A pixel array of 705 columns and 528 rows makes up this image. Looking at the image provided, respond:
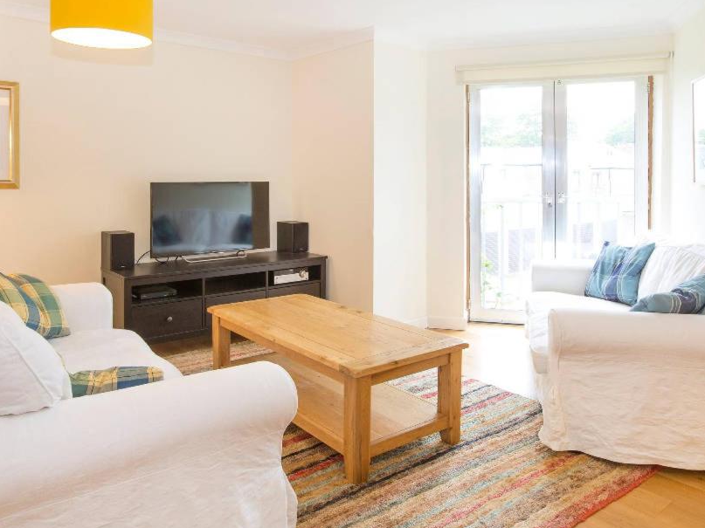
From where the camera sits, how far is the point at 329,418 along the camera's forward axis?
2710 millimetres

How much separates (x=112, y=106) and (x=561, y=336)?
11.1ft

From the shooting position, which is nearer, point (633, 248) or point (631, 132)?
point (633, 248)

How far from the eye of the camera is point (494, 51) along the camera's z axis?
16.2ft

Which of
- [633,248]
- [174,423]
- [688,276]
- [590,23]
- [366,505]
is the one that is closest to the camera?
[174,423]

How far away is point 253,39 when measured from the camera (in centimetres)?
483

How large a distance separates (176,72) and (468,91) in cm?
233

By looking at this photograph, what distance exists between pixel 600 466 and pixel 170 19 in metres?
3.80

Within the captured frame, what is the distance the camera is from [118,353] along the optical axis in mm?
2655

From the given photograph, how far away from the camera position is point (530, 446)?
2.82 meters

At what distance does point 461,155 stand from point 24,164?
10.7 ft

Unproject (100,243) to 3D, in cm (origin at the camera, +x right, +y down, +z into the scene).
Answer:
(-182, -15, 435)

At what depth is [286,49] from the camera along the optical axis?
514 cm

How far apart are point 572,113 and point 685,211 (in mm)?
1194

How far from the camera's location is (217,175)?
492cm

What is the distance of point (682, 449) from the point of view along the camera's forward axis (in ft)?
8.43

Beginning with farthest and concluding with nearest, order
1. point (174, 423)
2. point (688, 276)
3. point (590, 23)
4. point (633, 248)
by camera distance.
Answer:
1. point (590, 23)
2. point (633, 248)
3. point (688, 276)
4. point (174, 423)

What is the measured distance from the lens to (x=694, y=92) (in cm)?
407

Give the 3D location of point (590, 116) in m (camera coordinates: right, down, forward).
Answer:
(1.87, -1.16, 4.97)

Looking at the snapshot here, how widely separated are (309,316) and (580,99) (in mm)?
3090

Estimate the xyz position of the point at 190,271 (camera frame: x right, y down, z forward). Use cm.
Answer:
(-113, 5, 423)

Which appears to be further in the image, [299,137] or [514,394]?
[299,137]

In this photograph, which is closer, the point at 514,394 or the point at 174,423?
the point at 174,423
